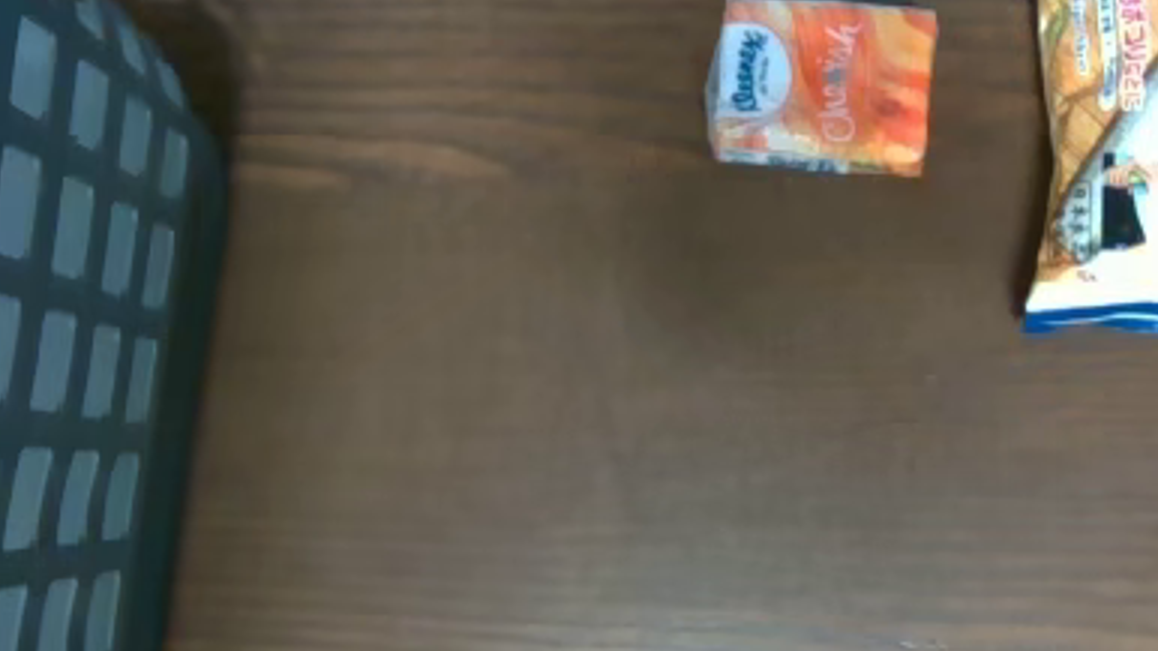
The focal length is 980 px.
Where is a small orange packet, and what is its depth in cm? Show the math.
Pixel: (823, 61)
Edges: (709, 78), (927, 94)
Span in pixels = sqrt((927 - 709)^2 + (94 - 78)^2) = 219 px
Actual span: about 7.3 cm
Distance from the camera = focal length * actual span / span in pixels = 980 * 7.3 / 219 = 32.7 cm
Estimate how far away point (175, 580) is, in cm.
34.6
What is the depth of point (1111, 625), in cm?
32.8
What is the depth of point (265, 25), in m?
0.368
